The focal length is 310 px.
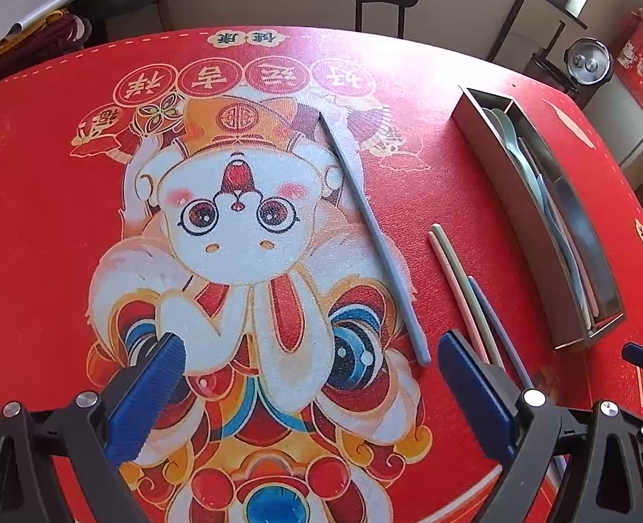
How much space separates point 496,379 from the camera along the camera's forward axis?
81 mm

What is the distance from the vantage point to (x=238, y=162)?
0.227m

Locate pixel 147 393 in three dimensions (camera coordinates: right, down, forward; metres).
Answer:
(-0.053, 0.042, 0.080)

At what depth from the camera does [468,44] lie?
3.428 ft

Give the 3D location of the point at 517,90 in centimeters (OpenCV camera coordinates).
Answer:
(34.5, -28.8, 40.2)

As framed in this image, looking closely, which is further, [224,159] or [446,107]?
[446,107]

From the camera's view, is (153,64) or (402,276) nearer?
(402,276)

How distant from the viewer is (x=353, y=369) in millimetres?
178

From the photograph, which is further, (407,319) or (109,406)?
(407,319)

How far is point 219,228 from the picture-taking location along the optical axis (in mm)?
201

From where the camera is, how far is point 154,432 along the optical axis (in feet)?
0.459

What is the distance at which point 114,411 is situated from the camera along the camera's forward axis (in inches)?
2.51

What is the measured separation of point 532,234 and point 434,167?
10.7cm

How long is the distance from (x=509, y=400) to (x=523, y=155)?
11.73 inches

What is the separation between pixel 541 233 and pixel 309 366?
210mm

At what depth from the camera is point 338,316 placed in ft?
0.625

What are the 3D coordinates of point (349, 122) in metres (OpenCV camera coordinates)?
(0.027, -0.128, 0.269)

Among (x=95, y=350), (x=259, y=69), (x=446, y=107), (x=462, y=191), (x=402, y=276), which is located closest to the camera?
(x=95, y=350)

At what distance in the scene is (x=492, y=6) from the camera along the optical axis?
0.840 m

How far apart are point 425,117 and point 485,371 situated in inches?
11.39

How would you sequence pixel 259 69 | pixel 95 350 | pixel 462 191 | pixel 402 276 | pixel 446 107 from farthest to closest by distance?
1. pixel 446 107
2. pixel 259 69
3. pixel 462 191
4. pixel 402 276
5. pixel 95 350

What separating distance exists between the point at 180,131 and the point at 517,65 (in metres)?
1.688

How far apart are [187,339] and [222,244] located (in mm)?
66
